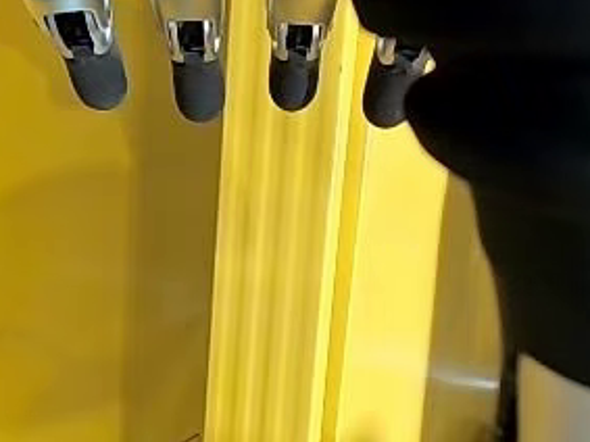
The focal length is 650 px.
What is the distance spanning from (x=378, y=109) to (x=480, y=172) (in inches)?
4.04

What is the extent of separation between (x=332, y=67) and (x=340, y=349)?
86 millimetres

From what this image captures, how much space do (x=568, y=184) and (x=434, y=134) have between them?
14 millimetres

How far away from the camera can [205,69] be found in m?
0.158

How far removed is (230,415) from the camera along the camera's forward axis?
0.718 feet

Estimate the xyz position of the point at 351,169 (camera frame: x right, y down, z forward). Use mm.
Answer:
(16, -15, 199)

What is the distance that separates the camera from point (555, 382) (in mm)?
68

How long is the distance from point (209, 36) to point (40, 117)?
444 mm

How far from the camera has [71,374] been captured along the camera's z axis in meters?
0.602

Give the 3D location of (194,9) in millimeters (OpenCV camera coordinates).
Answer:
(-21, -44, 138)

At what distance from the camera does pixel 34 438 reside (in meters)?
0.565

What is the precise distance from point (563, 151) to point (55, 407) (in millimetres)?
614

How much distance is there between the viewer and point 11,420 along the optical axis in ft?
1.773

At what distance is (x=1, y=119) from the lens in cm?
50.8

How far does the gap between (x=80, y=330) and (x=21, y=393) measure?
8.3 cm

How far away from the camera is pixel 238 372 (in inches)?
8.47

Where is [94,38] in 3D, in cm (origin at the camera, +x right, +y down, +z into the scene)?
(-4.2, -3.8, 13.5)

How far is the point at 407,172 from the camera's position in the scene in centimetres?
23.5
